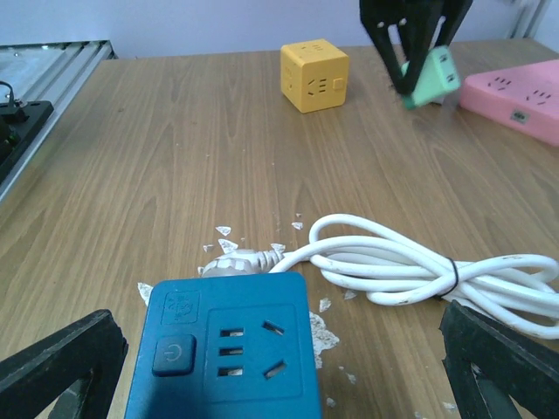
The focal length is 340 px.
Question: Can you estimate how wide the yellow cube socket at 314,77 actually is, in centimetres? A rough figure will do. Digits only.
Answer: 8

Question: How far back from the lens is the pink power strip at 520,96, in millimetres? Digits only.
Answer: 357

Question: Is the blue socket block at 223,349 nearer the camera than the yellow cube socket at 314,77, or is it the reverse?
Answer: blue socket block

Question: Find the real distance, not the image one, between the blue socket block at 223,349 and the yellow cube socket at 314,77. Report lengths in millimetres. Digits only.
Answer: 326

